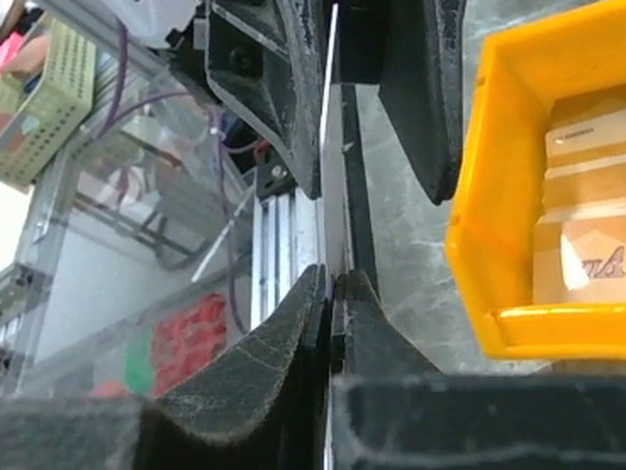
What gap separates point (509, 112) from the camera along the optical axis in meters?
0.374

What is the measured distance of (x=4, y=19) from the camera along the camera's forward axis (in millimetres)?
1484

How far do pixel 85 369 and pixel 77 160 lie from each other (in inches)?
15.56

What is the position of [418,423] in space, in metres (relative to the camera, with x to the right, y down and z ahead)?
(0.005, 0.009, 0.033)

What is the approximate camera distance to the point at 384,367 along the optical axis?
8.8cm

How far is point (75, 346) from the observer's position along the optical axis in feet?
2.500

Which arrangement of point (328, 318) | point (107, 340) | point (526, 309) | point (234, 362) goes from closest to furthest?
point (234, 362), point (328, 318), point (526, 309), point (107, 340)

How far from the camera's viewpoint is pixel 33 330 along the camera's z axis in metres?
0.851

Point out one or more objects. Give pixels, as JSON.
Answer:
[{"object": "pale credit card", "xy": [331, 134]}]

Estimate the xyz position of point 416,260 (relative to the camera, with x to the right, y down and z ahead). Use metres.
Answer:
(0.070, 0.017, 0.451)

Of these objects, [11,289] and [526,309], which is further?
[11,289]

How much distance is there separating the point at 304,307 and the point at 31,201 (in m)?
1.034

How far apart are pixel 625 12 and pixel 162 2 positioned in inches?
14.54

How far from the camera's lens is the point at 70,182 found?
989 millimetres

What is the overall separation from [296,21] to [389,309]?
1.001 ft

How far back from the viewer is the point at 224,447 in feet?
0.151

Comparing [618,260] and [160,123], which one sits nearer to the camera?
[618,260]

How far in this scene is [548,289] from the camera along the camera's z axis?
35.4 centimetres
